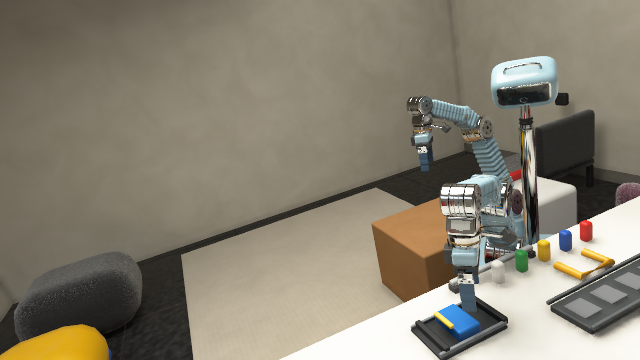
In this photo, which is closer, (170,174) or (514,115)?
(170,174)

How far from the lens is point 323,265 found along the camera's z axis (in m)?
2.788

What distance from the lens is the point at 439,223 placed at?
7.018ft

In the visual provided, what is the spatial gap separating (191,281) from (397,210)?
1742 millimetres

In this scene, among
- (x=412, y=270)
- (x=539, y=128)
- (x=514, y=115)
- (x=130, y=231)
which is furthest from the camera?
(x=514, y=115)

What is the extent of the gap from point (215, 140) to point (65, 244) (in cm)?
149.2

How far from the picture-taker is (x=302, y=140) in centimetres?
385.9

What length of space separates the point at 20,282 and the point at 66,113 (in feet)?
4.699

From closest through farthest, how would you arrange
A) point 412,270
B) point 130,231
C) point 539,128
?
point 412,270
point 539,128
point 130,231

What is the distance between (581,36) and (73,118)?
3940mm

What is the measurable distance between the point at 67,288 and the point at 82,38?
6.132 ft

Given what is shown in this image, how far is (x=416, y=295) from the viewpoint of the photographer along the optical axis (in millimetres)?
2049

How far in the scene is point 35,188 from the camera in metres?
3.141

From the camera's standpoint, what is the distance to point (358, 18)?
3.800m

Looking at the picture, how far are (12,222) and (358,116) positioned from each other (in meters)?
3.093

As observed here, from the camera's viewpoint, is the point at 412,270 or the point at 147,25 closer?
the point at 412,270

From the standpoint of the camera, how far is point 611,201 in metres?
2.820

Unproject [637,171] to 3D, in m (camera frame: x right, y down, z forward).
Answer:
(2.314, -0.062, 2.912)

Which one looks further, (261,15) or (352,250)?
(261,15)

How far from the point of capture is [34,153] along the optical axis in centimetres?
308.9

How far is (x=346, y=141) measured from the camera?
4.031 m

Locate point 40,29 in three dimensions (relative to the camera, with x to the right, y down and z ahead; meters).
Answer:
(-2.055, -1.106, 2.937)

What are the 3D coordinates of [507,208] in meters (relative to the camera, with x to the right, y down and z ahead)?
(0.494, 0.075, 1.054)
